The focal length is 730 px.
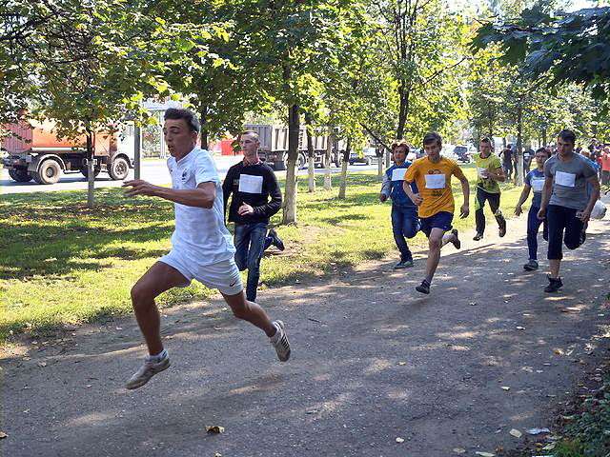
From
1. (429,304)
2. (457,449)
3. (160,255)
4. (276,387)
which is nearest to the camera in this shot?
(457,449)

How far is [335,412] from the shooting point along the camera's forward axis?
4.85 meters

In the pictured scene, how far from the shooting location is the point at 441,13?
58.7 ft

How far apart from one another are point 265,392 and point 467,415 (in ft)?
4.62

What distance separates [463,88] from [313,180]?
285 inches

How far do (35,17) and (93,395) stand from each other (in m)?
6.15

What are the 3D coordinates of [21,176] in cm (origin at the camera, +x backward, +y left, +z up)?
(-2747, 1061, 194)

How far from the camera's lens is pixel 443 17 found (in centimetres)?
1739

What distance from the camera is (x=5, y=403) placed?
507cm

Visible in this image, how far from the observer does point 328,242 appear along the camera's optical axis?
1315cm

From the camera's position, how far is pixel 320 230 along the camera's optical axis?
47.9ft

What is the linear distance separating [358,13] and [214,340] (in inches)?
340

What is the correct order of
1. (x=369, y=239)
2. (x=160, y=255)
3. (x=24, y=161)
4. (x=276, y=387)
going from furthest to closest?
(x=24, y=161)
(x=369, y=239)
(x=160, y=255)
(x=276, y=387)

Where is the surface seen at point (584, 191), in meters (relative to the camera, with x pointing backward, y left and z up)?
(-8.91, -3.39, 0.45)

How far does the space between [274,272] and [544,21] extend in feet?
16.7

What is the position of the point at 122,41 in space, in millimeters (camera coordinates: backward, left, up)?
(-9836, 2445, 2509)

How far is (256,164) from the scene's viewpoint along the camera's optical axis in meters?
7.78

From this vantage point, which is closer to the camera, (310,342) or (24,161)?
(310,342)

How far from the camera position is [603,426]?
4.32 meters

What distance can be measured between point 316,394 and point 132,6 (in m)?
7.71

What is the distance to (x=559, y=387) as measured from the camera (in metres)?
5.45

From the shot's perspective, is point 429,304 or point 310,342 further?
point 429,304

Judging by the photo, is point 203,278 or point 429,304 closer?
point 203,278
